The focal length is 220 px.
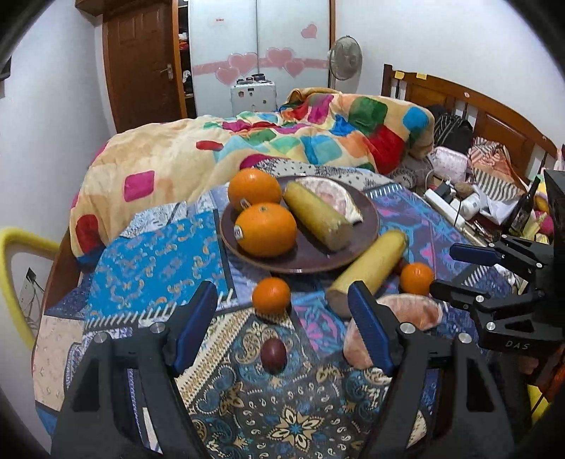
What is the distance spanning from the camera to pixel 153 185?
44.5 centimetres

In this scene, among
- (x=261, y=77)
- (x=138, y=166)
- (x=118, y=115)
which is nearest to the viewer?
(x=138, y=166)

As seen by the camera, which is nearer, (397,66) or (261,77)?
(397,66)

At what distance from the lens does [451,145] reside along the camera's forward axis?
0.77 metres

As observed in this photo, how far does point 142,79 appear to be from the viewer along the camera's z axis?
1.57 meters

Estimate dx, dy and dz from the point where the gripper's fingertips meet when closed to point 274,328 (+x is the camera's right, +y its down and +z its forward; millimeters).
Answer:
(-7, 52, 42)

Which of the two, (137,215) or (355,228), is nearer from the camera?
(355,228)

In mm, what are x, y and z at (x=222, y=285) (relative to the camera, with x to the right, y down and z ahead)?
(-61, 59, 209)

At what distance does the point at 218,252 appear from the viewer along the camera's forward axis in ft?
0.80

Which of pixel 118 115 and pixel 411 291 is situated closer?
pixel 411 291

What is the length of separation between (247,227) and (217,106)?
1935 mm

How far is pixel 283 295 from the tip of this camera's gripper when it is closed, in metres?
0.05

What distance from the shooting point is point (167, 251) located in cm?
24.5

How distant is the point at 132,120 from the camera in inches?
71.84

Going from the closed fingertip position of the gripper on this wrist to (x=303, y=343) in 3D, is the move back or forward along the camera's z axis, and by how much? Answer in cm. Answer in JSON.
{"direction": "forward", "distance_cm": 3.0}

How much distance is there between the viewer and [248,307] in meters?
0.19

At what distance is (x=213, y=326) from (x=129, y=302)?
112 mm

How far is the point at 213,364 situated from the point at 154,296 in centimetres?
10.3

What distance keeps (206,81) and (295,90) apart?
1.09 meters

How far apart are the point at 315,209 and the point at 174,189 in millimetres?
363

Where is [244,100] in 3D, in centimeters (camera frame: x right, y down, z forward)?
(-30.0, -98.0, 145.5)

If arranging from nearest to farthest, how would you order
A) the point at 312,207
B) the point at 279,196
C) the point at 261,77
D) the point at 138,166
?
the point at 312,207, the point at 279,196, the point at 138,166, the point at 261,77

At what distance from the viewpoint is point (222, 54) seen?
1.41m

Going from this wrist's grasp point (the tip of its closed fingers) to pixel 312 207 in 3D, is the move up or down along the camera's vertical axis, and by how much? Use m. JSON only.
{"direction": "up", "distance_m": 0.057}

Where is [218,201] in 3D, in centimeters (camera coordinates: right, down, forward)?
(-13.1, -5.3, 42.6)

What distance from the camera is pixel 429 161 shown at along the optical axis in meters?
0.70

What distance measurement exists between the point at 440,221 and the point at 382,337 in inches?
11.37
